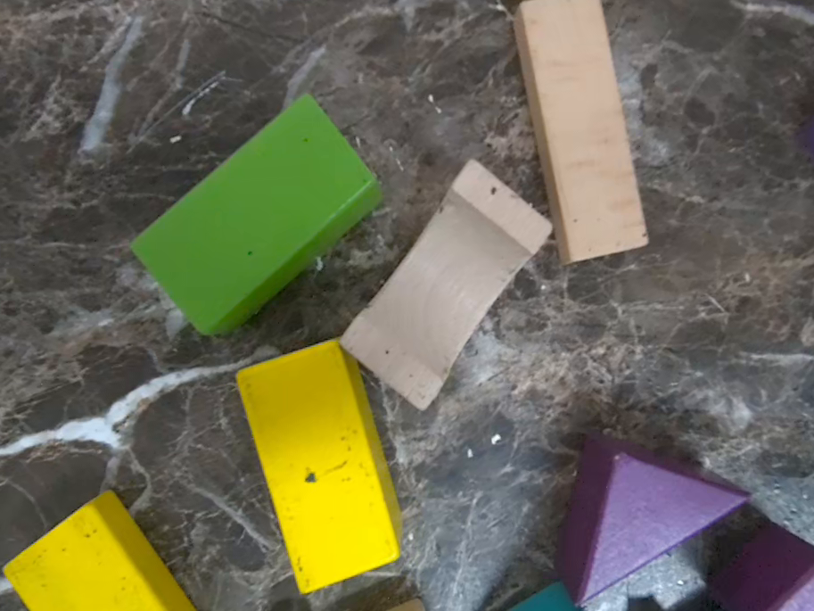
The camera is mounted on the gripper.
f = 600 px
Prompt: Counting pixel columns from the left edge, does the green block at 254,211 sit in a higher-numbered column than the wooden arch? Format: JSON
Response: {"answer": "no"}

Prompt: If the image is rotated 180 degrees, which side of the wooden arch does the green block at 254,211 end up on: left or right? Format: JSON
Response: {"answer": "right"}

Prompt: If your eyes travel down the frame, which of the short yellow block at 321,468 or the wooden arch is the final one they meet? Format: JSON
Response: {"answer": "the short yellow block"}

